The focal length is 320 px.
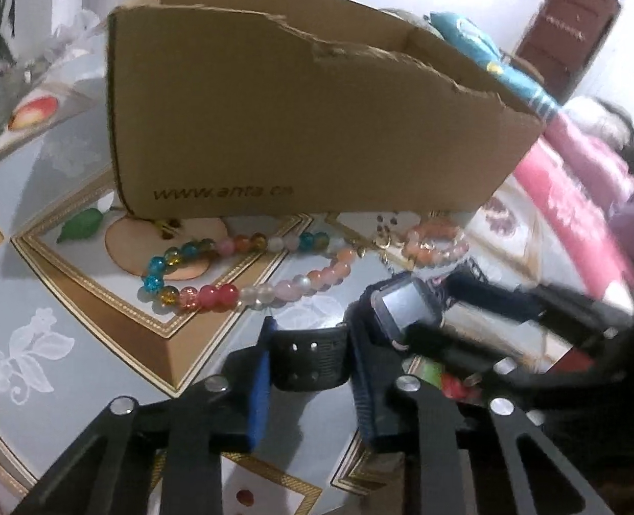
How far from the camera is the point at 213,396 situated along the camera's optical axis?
0.239 ft

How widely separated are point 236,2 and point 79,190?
0.231 metres

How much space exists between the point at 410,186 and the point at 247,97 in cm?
13.4

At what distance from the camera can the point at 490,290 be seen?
157mm

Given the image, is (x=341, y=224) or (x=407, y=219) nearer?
(x=341, y=224)

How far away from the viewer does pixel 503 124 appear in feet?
0.579

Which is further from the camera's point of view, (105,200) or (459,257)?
(459,257)

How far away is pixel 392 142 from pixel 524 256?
0.199m

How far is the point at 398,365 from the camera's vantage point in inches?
3.55

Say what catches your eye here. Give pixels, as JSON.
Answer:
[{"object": "fruit-patterned tablecloth", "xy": [30, 333]}]

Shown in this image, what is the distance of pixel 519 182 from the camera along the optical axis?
1.140 feet

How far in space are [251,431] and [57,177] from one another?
19.6cm

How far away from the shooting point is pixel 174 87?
0.100m

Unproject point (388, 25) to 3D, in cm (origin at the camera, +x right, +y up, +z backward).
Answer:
(8.5, 27.2, -28.9)

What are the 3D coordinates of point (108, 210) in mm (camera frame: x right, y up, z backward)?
(-120, 26, -150)

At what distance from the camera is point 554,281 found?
0.829 ft

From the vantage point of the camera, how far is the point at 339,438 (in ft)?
0.412

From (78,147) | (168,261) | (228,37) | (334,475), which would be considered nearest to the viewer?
(228,37)
